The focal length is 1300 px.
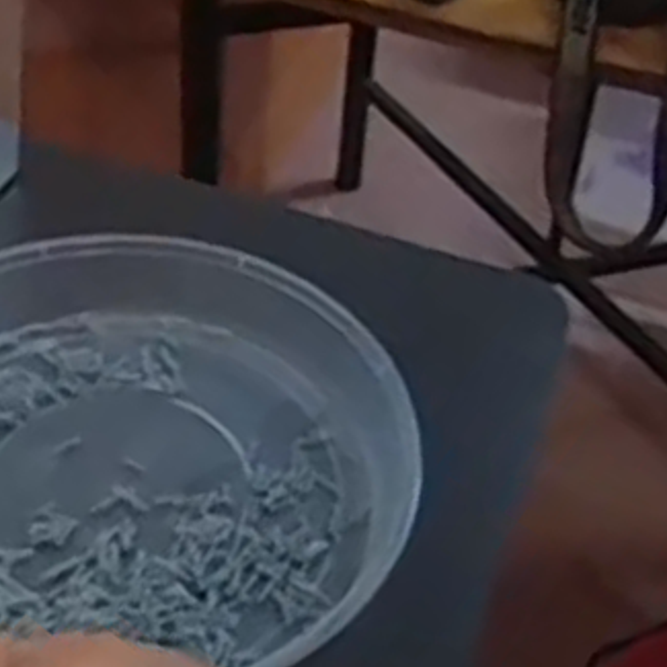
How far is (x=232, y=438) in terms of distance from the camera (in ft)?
1.845

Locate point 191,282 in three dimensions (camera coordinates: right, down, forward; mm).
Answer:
(-65, -24, 600)

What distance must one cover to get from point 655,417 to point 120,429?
4.139 feet

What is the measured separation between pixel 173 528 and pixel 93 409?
2.90 inches

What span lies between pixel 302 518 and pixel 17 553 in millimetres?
112

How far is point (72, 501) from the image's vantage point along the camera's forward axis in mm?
531

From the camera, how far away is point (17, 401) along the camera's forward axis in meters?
0.563

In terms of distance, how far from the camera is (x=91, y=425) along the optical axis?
0.559 m

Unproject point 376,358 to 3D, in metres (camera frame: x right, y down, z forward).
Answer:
(0.019, 0.010, 0.564)

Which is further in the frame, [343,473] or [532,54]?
[532,54]

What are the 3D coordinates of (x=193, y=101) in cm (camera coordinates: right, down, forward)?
(-13.3, -22.1, 122.9)

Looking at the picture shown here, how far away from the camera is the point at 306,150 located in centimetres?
195.5

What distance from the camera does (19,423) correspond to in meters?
0.555

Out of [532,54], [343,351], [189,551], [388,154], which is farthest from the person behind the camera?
[388,154]

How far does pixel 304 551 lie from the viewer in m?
0.520

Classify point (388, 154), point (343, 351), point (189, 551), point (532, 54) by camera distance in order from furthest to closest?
point (388, 154), point (532, 54), point (343, 351), point (189, 551)

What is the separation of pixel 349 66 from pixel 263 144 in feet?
0.871

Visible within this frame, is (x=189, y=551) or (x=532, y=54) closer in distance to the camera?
(x=189, y=551)

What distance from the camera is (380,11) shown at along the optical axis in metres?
0.883

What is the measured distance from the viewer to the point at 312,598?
1.652 ft

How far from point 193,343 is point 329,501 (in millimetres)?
108

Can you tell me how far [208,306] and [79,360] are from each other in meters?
0.064
